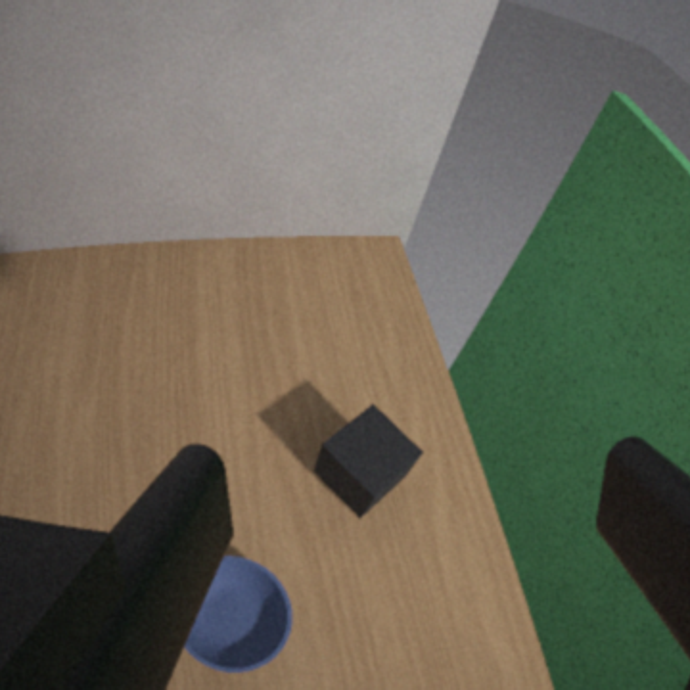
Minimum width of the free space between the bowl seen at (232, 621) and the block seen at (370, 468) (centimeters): 8
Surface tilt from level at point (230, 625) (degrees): 0
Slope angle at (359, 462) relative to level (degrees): 1
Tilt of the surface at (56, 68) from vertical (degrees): 0
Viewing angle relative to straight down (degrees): 37
